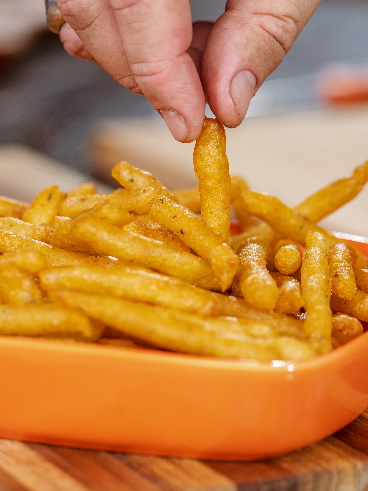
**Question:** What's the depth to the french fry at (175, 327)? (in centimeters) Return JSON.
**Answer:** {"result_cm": 24.6}

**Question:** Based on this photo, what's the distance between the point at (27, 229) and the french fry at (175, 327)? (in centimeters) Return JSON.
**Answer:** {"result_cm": 8.8}

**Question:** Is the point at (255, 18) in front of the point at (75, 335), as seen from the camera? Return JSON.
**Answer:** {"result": false}

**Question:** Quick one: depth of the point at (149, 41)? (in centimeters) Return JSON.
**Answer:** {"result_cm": 27.0}

